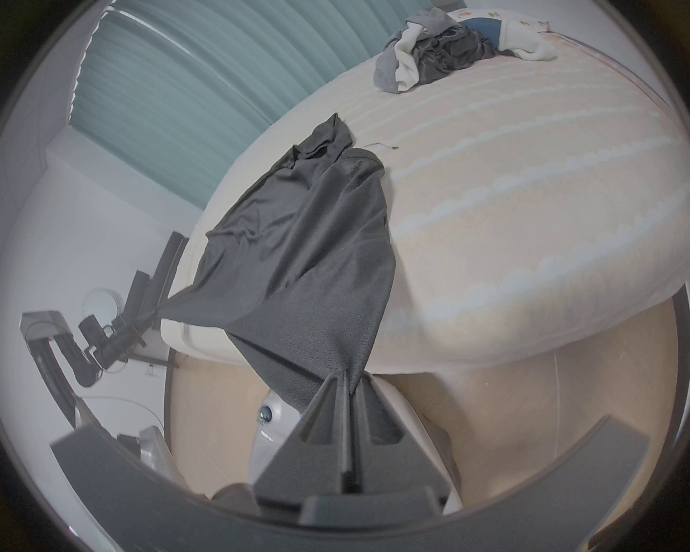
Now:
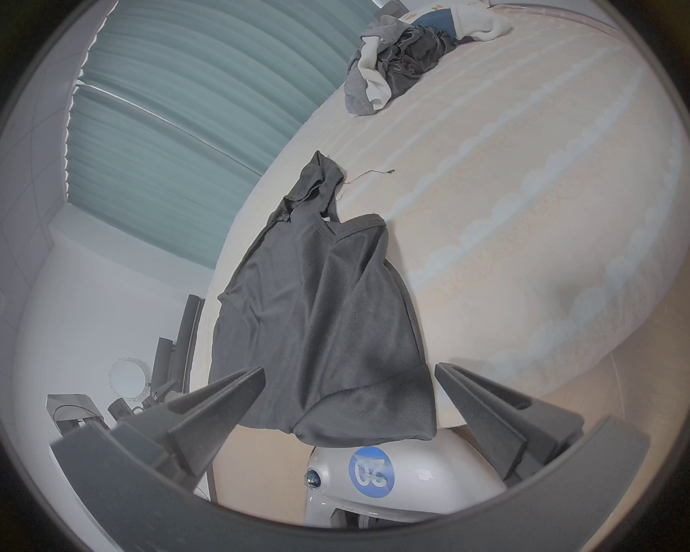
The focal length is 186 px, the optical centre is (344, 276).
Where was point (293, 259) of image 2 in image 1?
[291, 204]
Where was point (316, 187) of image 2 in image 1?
[325, 145]
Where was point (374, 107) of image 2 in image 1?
[399, 87]
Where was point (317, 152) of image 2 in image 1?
[335, 114]
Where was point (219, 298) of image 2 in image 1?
[208, 234]
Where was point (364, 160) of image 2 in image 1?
[375, 133]
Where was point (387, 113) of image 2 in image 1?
[409, 97]
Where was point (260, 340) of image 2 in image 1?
[245, 272]
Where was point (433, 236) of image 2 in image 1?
[412, 205]
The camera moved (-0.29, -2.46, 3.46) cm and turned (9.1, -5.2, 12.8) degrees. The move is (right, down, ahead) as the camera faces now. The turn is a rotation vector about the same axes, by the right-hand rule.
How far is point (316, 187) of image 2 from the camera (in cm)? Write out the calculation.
In image 1: (325, 145)
Lens distortion: too large to triangulate
Depth by eye: about 28.5 cm
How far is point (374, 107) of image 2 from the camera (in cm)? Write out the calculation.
In image 1: (399, 87)
Lens distortion: too large to triangulate
Depth by eye: about 27.5 cm
